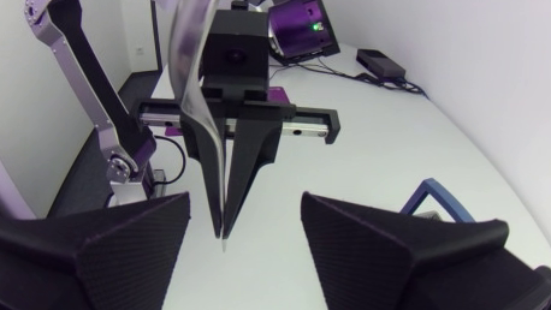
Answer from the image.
- At what distance from the camera does the surface at [426, 97] appear?
- 92.8 cm.
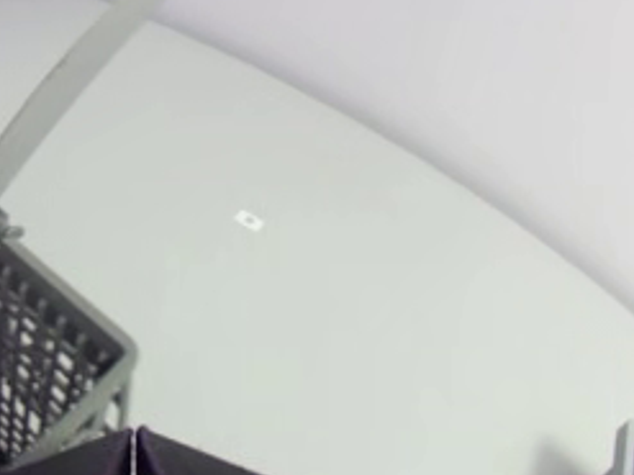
- At what distance from the camera does the surface at [168, 16] appear?
- 65.4 cm.
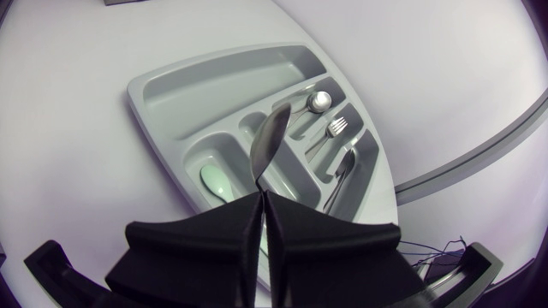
- At what distance from the camera does the surface at [332, 99] appear?
- 38.2 cm.
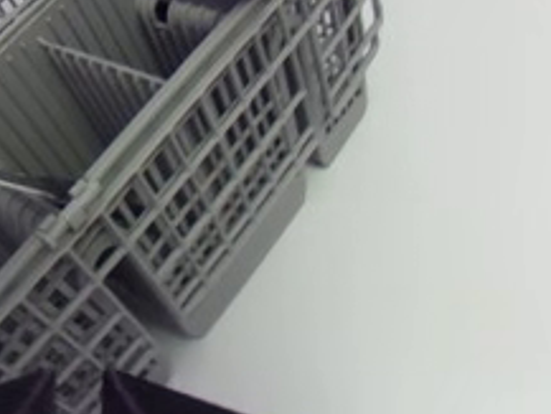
- At what distance from the camera does the surface at [450, 113] appear?
- 28.4 cm.
